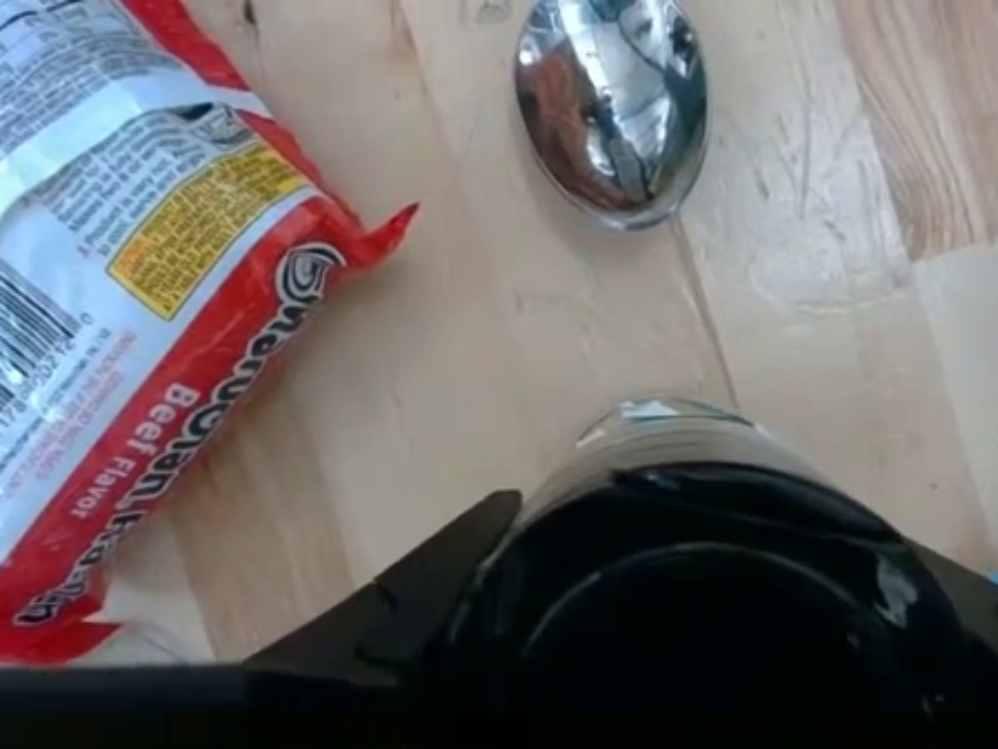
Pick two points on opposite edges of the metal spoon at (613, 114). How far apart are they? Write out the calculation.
True size ~ 3.6 cm
Edge pixels: (521, 114), (705, 114)
Size in pixels = 705 - 521 = 184 px
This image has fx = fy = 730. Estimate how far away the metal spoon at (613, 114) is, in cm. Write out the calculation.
Depth = focal length * true size / size in pixels = 730 * 3.6 / 184 = 14.3 cm
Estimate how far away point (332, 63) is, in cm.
16.0
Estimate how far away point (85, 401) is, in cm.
12.8
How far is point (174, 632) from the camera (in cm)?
17.1
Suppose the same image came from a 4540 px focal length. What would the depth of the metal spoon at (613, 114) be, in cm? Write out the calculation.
Depth = focal length * true size / size in pixels = 4540 * 3.6 / 184 = 88.8 cm
